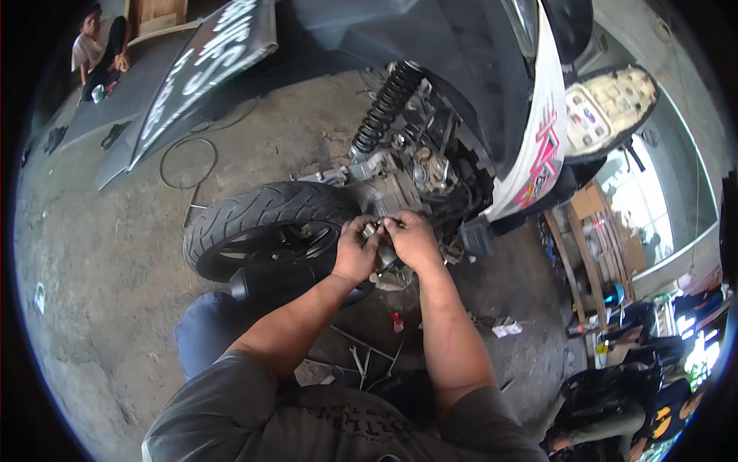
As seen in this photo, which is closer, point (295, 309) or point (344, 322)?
point (295, 309)

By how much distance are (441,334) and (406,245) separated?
15.8 cm

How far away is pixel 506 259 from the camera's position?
1.355m

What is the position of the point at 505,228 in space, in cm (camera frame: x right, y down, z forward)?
(53.2, -1.5, 88.1)

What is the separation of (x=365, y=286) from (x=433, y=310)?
0.877ft

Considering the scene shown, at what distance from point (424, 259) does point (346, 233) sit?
14.9cm

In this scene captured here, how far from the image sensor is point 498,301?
121.5 centimetres

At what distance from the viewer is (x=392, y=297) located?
0.930 m

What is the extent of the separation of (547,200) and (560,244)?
1172mm

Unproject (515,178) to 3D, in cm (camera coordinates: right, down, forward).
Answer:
(20.0, -7.7, 29.6)

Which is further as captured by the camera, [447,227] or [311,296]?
[447,227]

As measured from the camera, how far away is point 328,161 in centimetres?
106.7

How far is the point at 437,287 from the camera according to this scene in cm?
36.4

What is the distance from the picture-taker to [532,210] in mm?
797

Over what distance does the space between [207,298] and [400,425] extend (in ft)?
1.209

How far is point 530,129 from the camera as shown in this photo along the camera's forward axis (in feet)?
0.656

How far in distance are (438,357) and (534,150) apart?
0.328m

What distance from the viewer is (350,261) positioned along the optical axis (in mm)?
410

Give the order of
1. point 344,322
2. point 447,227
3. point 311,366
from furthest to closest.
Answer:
point 344,322
point 311,366
point 447,227

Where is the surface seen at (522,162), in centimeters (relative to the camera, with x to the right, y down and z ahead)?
(19.0, -9.0, 25.8)

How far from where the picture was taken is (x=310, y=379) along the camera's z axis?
0.680m

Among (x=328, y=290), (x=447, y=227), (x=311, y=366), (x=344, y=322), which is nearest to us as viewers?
(x=328, y=290)

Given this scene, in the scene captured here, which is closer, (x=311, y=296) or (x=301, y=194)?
(x=311, y=296)
